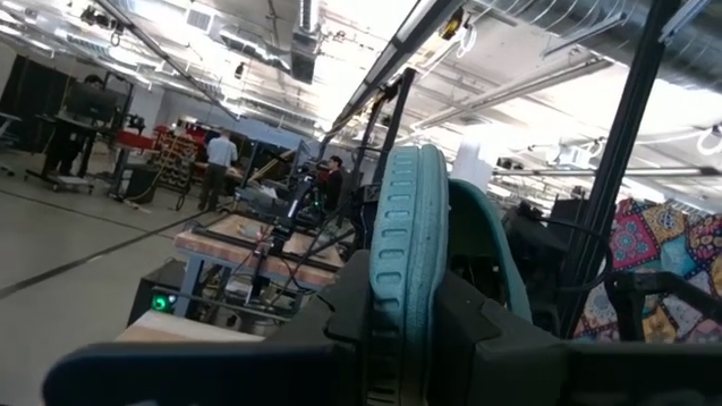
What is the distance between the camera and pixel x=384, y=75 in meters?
I'd say 3.43 metres.

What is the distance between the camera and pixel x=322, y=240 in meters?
I'd say 2.06 metres.

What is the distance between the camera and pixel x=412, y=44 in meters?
I'd say 2.65 metres.

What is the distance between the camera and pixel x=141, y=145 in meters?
I'd say 5.33 metres.

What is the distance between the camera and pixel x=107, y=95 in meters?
I'd say 5.05 metres.

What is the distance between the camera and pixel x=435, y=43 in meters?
I'd say 3.64 metres.

